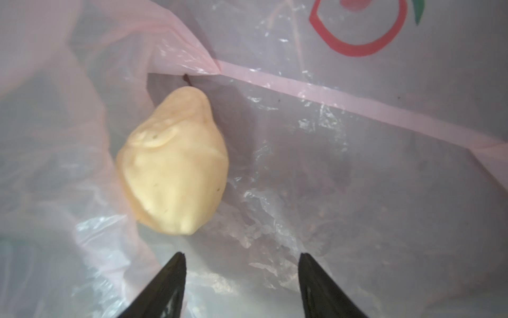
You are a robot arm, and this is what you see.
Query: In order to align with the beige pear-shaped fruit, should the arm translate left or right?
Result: left
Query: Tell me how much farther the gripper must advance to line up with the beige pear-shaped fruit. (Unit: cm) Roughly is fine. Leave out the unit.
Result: 3
